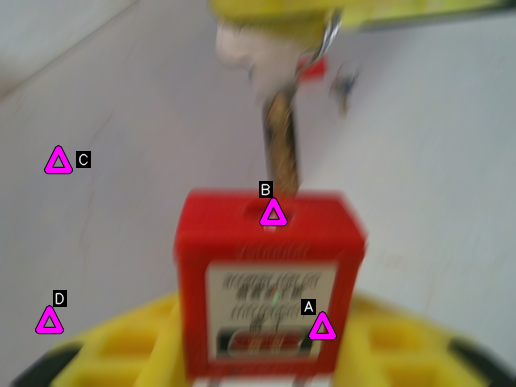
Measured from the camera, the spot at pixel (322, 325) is seven centimetres away.
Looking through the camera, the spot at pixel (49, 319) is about twenty-five centimetres away.
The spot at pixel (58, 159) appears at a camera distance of thirty-seven centimetres.
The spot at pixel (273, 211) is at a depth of seven centimetres.
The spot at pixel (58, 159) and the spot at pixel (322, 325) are thirty-nine centimetres apart.
